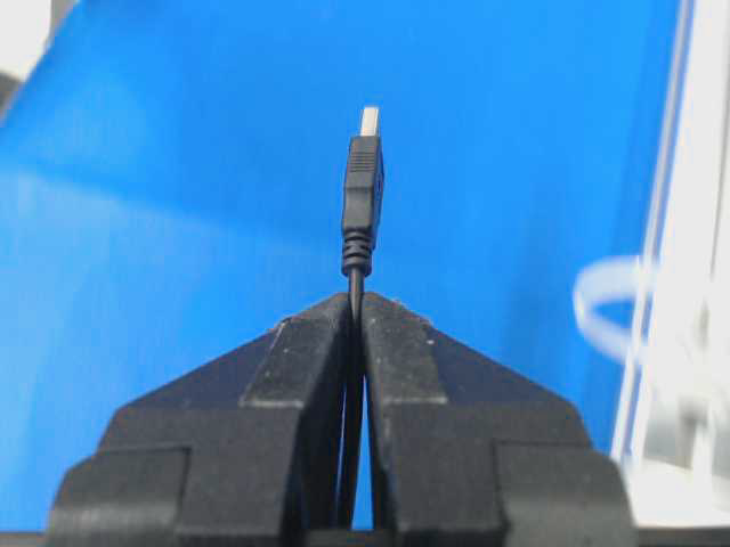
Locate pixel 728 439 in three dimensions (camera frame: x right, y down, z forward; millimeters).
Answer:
(95, 40, 191)

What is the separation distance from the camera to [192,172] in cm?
27.5

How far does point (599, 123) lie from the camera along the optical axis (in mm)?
275

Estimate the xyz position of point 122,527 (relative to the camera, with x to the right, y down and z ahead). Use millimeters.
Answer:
(-21, 21, 64)

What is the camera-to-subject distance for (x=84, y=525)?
0.064 meters

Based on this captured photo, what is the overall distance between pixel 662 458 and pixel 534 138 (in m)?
0.129

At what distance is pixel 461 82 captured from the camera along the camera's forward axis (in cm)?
28.8

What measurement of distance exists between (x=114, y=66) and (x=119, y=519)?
0.273 m

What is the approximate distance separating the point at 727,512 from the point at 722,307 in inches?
2.31

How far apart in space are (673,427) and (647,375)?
0.015 m

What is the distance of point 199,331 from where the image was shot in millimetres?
246

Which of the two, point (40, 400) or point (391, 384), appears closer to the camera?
point (391, 384)

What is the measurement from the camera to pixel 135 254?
26.0 centimetres

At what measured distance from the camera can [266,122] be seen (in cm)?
28.5

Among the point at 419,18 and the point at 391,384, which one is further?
the point at 419,18

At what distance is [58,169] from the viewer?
27.9cm

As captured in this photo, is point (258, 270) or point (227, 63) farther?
point (227, 63)

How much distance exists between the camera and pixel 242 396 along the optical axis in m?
0.084

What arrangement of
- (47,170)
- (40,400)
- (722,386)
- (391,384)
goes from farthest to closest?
1. (47,170)
2. (40,400)
3. (722,386)
4. (391,384)

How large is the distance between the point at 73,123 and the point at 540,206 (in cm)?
18.1

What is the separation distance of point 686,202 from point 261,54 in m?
0.172

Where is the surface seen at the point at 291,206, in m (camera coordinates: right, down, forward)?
(-0.025, -0.028, 0.266)

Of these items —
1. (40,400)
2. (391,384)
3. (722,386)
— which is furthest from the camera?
(40,400)
